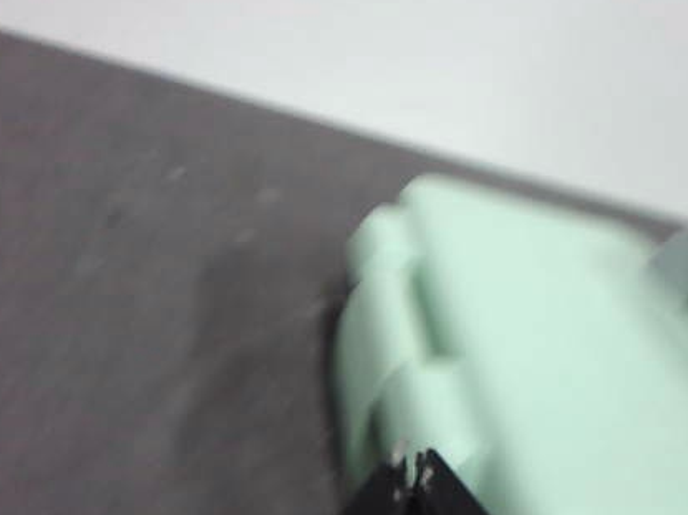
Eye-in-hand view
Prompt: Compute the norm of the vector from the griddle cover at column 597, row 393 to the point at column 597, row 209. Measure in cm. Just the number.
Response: 52.4

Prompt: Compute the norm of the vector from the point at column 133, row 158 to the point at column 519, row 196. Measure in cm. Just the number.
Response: 36.7

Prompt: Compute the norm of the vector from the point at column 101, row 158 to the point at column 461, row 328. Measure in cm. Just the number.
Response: 32.1

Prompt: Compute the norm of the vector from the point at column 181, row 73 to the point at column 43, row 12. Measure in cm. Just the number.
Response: 11.6

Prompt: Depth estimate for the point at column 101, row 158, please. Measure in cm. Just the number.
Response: 52.5

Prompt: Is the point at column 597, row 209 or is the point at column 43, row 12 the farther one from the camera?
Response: point at column 597, row 209

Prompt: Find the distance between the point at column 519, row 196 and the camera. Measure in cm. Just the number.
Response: 72.7

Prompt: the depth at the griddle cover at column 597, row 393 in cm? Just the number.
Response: 28.0

